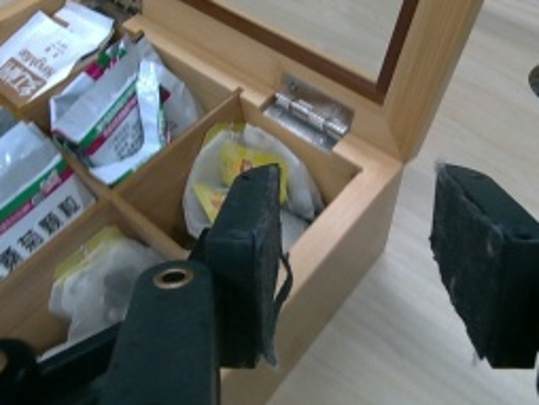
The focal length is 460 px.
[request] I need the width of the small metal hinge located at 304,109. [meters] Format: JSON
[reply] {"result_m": 0.020}
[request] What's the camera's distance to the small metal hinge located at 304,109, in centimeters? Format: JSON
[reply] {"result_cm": 19.8}
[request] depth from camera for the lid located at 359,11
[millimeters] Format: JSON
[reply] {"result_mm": 363}
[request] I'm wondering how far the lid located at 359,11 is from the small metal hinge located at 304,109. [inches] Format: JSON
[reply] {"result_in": 7.7}
